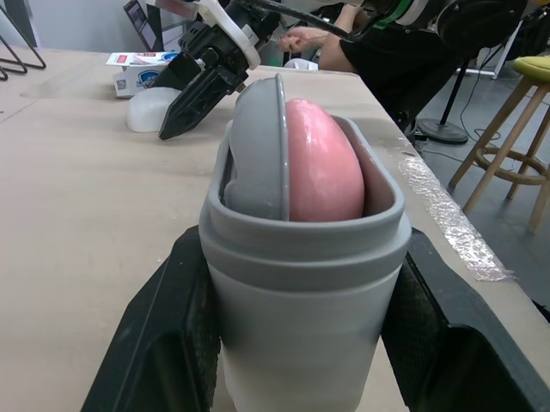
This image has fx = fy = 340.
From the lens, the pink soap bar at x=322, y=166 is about 6.7 centimeters away.
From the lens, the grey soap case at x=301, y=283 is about 5.8 centimeters away.
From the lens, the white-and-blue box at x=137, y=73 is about 35.4 centimeters away.
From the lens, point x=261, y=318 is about 6.4 centimeters away.
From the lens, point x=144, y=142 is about 29.1 centimeters away.
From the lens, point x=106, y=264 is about 17.9 centimeters away.
